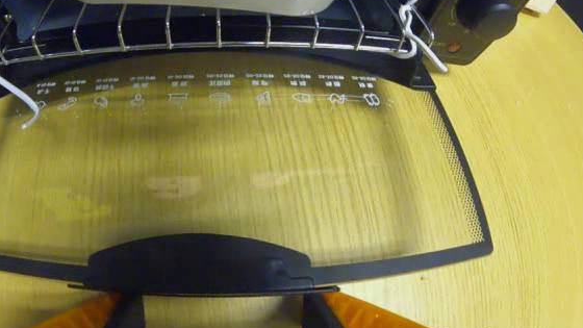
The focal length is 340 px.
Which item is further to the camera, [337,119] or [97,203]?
[337,119]

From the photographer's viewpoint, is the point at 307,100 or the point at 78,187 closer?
the point at 78,187

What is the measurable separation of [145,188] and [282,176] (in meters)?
0.074

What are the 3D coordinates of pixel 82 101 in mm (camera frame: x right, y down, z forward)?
(-124, -44, 175)

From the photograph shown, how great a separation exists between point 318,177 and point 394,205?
49 mm

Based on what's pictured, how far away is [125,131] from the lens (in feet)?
0.573

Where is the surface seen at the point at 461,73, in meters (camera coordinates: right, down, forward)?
(0.148, -0.084, 0.255)

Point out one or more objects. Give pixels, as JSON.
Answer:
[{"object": "wooden table", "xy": [549, 132]}, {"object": "wire rack", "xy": [195, 33]}]

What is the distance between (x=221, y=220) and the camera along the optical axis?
16.7 centimetres

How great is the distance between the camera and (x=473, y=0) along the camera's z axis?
0.158 m

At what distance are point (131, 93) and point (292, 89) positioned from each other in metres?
0.098

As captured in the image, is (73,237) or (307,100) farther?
(307,100)

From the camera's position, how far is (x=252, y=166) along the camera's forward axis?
7.28 inches

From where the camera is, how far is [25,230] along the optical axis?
0.139m

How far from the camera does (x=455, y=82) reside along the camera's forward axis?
0.819 ft

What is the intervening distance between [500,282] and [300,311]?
0.462 feet

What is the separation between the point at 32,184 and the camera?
15.0 cm

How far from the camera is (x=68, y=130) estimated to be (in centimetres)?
16.6
